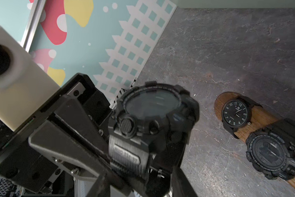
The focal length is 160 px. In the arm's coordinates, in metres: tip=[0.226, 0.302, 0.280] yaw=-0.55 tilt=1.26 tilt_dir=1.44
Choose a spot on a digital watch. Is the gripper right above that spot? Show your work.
Digital watch: at (270, 153)
Where the gripper would land: (166, 188)
Gap right in the picture ≈ 0.032 m
Gap up in the picture ≈ 0.041 m
Picture right, in the arm's axes = (cos(yaw), sin(yaw)) = (cos(-0.55), sin(-0.55)) = (0.853, -0.523)
Picture up, in the arm's axes = (-sin(yaw), cos(yaw)) = (0.523, 0.853)
Move = gap right × picture right + gap up × picture up = 0.032 × (0.853, -0.523) + 0.041 × (0.523, 0.853) = (0.049, 0.018) m
Target = tip + move = (0.226, 0.302) + (0.049, 0.018) = (0.275, 0.320) m
Distance to move = √(0.049² + 0.018²) = 0.052 m
Lined up (within 0.02 m)? 0.052 ≥ 0.02, so no
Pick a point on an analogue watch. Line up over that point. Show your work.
Analogue watch: at (235, 113)
Where the gripper would land: (166, 188)
Gap right in the picture ≈ 0.009 m
Gap up in the picture ≈ 0.100 m
Picture right, in the arm's axes = (cos(yaw), sin(yaw)) = (cos(-0.55), sin(-0.55)) = (0.853, -0.523)
Picture up, in the arm's axes = (-sin(yaw), cos(yaw)) = (0.523, 0.853)
Move = gap right × picture right + gap up × picture up = 0.009 × (0.853, -0.523) + 0.100 × (0.523, 0.853) = (0.060, 0.081) m
Target = tip + move = (0.226, 0.302) + (0.060, 0.081) = (0.286, 0.383) m
Distance to move = √(0.060² + 0.081²) = 0.101 m
Lined up to begin with (within 0.02 m)? 0.101 ≥ 0.02, so no
